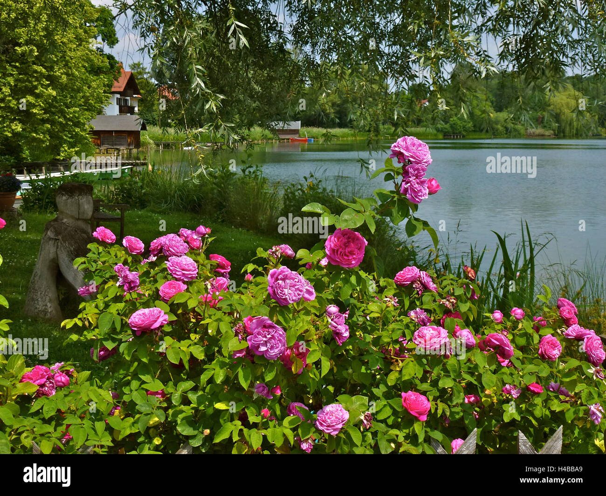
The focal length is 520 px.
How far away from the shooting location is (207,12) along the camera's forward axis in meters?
5.96

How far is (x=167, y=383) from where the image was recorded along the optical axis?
2.08 metres

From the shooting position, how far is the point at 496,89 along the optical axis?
6.41m

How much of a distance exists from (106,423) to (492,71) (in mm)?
3667

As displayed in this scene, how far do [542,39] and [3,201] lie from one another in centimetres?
1209

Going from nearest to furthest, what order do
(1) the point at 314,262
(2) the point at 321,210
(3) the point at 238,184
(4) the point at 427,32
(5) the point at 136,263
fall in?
(2) the point at 321,210
(1) the point at 314,262
(5) the point at 136,263
(4) the point at 427,32
(3) the point at 238,184

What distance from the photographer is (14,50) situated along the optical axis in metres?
27.0

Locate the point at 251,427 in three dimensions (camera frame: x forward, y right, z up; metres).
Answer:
(2.11, -0.21, -0.73)

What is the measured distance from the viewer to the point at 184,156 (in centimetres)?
2216

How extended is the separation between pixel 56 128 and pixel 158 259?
3072cm

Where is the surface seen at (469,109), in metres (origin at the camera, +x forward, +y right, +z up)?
(4.46, 1.43, 1.20)

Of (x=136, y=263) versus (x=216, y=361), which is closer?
(x=216, y=361)

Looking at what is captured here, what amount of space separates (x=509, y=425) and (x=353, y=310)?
83 centimetres

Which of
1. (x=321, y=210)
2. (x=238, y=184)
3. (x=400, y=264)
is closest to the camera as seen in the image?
(x=321, y=210)

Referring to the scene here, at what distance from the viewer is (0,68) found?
25562 mm

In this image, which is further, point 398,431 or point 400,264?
point 400,264

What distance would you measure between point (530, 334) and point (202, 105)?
300 cm

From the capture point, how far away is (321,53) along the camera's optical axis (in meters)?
6.00

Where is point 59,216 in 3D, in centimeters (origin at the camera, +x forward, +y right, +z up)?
(605, -285, 37)

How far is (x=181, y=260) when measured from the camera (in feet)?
7.47

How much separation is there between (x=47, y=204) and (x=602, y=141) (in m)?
57.2

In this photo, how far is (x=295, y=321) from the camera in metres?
1.87

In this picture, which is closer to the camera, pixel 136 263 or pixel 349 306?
pixel 349 306
